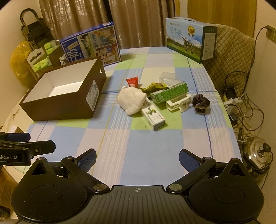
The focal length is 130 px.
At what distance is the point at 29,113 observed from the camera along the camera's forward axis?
411 mm

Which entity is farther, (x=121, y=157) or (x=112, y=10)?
(x=112, y=10)

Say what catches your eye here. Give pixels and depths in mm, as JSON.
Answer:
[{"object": "long white carton", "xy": [153, 118], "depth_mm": 347}, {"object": "crumpled green-yellow wrapper", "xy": [154, 87], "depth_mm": 416}, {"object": "white cloth", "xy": [131, 100], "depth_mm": 371}, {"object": "green box", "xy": [170, 92], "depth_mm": 377}, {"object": "red packet", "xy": [132, 82], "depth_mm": 464}, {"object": "dark scrunchie", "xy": [201, 103], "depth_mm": 348}]

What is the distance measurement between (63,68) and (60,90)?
11.7cm

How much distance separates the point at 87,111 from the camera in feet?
1.28

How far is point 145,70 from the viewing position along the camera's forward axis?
1.841 feet

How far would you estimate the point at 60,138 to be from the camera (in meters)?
0.38

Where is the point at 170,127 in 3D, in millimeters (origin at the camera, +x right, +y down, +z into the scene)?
(91, 23, 353)

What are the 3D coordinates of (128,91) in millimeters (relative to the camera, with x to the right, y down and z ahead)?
(-28, -80, 374)

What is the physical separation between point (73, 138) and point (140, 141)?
0.21m

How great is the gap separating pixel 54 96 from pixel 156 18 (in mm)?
1469

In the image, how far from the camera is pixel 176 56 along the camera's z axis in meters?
0.63

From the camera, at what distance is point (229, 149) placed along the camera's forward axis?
10.76 inches

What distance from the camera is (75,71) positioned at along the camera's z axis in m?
0.53

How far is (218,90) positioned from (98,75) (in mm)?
821

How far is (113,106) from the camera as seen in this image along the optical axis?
441 mm

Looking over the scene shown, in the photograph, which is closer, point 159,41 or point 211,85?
point 211,85

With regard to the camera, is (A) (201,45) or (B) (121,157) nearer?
(B) (121,157)
